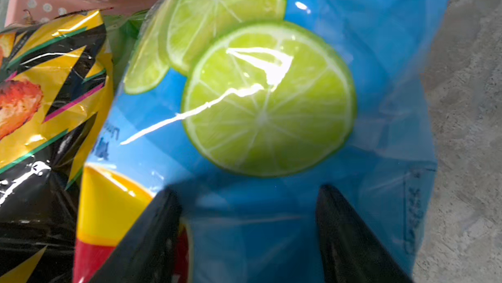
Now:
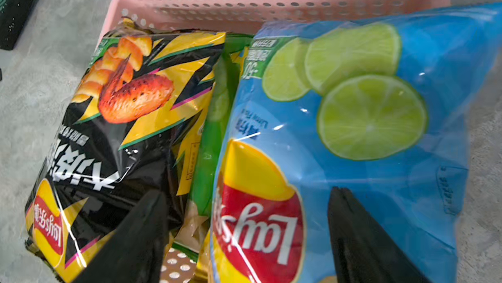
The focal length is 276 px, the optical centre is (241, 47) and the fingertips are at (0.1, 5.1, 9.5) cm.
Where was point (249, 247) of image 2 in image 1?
out of view
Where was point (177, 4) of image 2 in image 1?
out of view
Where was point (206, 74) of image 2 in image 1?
[89, 68]
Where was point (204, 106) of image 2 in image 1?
[99, 109]
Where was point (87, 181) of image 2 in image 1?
out of view
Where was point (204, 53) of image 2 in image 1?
[81, 42]
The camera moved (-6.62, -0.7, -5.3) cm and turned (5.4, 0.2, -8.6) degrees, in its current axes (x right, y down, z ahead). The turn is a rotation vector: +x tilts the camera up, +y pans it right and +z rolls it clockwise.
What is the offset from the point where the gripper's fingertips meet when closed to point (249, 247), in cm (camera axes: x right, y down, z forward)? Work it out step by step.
Same point in image 1: out of view, so can't triangulate
Depth ≈ 12.9 cm
Right of the camera ≈ 0.4 cm
Down from the camera ≈ 8.8 cm
Offset = (right, down, depth) − fingertips = (0.4, 8.8, 12.9) − (0.1, 5.1, 9.5) = (0.3, 3.7, 3.4) cm
If I closed now, would that point be between the fingertips? no
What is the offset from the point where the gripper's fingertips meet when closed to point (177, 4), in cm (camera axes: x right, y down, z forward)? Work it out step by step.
Same point in image 1: out of view, so can't triangulate
Depth ≈ 32.6 cm
Right of the camera ≈ -7.6 cm
Down from the camera ≈ -4.7 cm
Offset = (right, down, depth) − fingertips = (-7.6, -4.7, 32.6) − (0.1, 5.1, 9.5) = (-7.7, -9.8, 23.1) cm
If I closed now, would that point be between the fingertips? no
